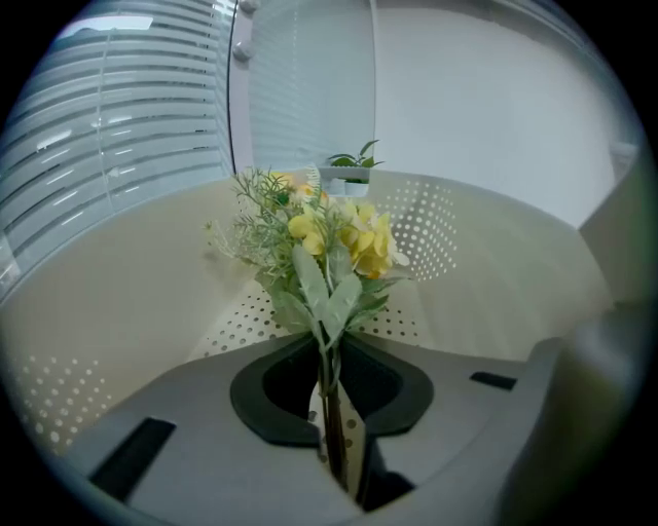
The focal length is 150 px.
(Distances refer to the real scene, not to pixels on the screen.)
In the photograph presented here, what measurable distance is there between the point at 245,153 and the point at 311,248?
18.1cm

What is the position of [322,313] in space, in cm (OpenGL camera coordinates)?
(-0.3, -3.4, -9.4)

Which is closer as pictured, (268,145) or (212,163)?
(212,163)

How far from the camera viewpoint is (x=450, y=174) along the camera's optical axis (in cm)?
92.9

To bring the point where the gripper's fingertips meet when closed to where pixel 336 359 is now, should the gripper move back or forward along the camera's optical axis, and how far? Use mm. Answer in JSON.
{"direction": "back", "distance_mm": 23}

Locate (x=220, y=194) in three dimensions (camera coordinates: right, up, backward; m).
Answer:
(-0.112, 0.069, -0.137)

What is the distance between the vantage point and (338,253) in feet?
0.34

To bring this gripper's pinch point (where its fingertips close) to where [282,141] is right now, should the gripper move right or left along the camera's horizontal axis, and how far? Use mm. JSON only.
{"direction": "left", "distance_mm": 94}

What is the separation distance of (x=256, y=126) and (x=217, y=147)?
0.248 feet

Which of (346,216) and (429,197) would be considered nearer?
(346,216)

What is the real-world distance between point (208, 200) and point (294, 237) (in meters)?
0.10

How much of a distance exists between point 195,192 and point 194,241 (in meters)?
0.05

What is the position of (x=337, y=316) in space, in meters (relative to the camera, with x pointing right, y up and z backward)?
(0.006, -0.036, -0.093)

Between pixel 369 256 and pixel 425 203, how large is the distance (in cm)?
11.4

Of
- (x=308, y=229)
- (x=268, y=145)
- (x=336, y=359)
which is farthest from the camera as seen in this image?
(x=268, y=145)

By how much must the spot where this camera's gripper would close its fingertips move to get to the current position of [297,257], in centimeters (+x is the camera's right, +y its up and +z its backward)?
(-2.7, 5.5, 1.1)

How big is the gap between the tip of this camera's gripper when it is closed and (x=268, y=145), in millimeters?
297

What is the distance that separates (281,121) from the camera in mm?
225

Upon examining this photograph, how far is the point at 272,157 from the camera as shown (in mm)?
241

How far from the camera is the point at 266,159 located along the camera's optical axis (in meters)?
0.23

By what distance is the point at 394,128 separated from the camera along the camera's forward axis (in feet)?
2.71

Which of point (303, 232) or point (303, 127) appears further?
point (303, 127)

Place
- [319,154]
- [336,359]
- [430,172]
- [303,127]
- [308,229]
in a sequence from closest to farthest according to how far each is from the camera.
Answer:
[336,359] → [308,229] → [303,127] → [319,154] → [430,172]

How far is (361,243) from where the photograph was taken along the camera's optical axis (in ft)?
0.36

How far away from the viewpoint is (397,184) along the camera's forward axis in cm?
16.5

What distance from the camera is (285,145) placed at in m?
0.26

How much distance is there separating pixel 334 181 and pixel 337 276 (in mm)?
457
